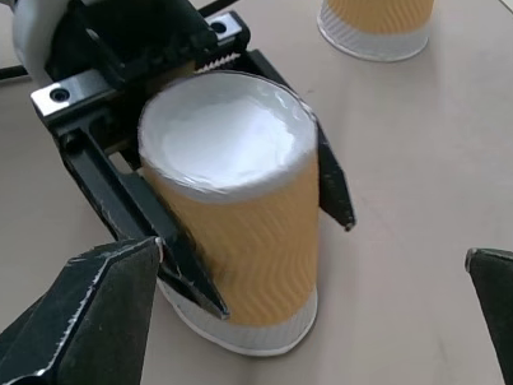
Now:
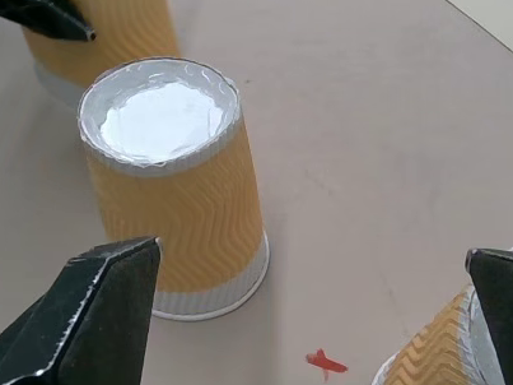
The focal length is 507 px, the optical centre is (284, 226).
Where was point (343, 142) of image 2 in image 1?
[403, 170]
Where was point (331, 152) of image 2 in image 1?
[390, 179]
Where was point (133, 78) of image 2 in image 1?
[202, 90]
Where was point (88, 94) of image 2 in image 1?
[152, 102]
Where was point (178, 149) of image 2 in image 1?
[243, 175]
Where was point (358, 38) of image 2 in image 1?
[428, 59]
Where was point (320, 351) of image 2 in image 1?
out of view
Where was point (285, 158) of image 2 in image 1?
hidden
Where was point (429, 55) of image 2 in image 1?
[502, 85]
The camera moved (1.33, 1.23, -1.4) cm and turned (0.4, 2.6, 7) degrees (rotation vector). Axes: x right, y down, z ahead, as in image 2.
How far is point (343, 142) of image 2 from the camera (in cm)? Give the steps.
Match in image 1: (403, 170)
Lens distortion: small
With the camera's turn undone = (403, 170) rotated by (-0.4, -2.6, -7) degrees = (372, 162)
Shift in x = 372 - 343 = 29 px
Pixels from centre = 372 - 284 = 88 px
Depth = (focal length × move right - pixels from centre × move ahead) / shift = (507 × 1.33 - 88 × (-1.4)) / 29 = (674.31 - (-123.2)) / 29 = 797.51 / 29 = 27.5 cm
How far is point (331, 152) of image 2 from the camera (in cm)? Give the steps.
Match in image 1: (390, 179)
Lens distortion: small
With the camera's turn undone = (390, 179) rotated by (-0.4, -2.6, -7) degrees = (360, 172)
Shift in x = 360 - 331 = 29 px
Pixels from centre = 360 - 284 = 76 px
Depth = (focal length × move right - pixels from centre × move ahead) / shift = (507 × 1.33 - 76 × (-1.4)) / 29 = (674.31 - (-106.4)) / 29 = 780.71 / 29 = 26.9 cm
